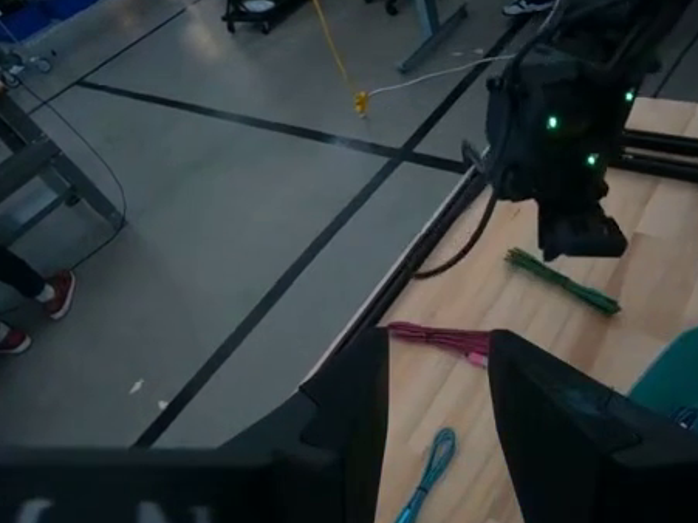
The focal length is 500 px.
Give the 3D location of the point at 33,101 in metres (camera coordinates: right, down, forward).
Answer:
(-2.718, -1.388, 4.625)

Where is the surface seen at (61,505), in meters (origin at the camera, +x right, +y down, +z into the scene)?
(-0.020, 0.017, 0.036)

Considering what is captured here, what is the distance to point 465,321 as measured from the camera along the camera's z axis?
0.652 metres

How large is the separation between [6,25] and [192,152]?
3.528 meters

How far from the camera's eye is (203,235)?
248.2cm

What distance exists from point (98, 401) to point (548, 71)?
2085 millimetres

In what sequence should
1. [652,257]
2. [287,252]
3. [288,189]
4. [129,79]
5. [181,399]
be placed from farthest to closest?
[129,79]
[288,189]
[287,252]
[181,399]
[652,257]

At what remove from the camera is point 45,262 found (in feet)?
9.154

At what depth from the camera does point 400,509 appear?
1.727 ft

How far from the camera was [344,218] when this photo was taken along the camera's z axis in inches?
86.72

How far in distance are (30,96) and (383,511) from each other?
17.399ft

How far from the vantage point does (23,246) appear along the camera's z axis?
9.766ft

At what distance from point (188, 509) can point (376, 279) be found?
73.55 inches

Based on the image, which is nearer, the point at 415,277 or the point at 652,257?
the point at 652,257

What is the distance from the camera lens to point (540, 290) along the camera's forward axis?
643 mm

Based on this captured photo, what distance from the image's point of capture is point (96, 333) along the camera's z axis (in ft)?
7.435

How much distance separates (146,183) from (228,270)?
111.6 centimetres

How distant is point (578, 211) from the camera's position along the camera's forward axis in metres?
0.436

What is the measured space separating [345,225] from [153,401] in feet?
3.301

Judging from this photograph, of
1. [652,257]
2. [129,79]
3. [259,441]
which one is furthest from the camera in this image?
[129,79]

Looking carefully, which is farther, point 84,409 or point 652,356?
point 84,409

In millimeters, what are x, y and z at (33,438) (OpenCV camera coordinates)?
(-1179, 667, 1985)

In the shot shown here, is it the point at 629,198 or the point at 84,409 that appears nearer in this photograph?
the point at 629,198
